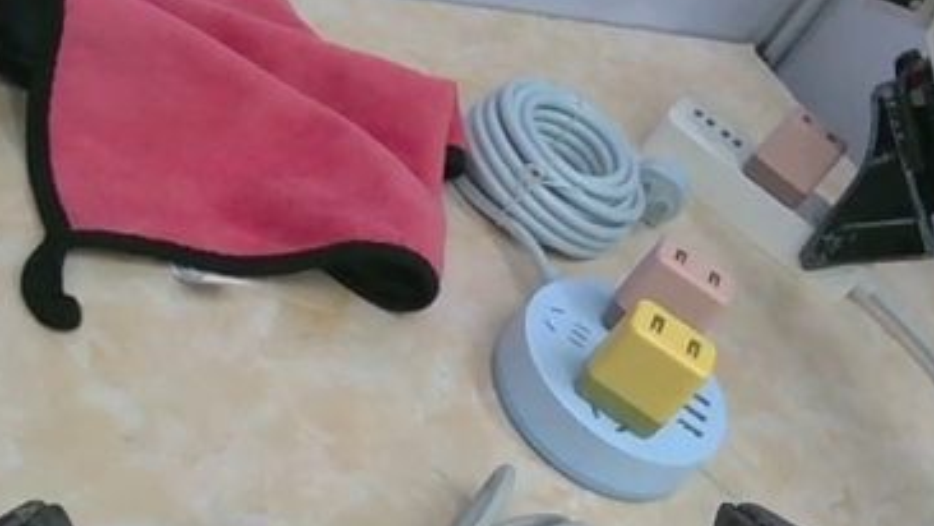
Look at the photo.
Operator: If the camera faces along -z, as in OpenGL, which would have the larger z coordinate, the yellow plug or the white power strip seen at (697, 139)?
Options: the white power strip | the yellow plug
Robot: the yellow plug
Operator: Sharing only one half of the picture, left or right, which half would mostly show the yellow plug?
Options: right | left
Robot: right
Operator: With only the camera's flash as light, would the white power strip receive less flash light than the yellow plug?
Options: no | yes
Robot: yes
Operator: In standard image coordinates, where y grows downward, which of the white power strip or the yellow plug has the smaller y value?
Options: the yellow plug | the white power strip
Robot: the white power strip
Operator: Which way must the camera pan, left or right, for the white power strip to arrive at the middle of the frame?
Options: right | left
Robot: right
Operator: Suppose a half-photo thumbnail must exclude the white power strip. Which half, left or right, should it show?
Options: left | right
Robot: left
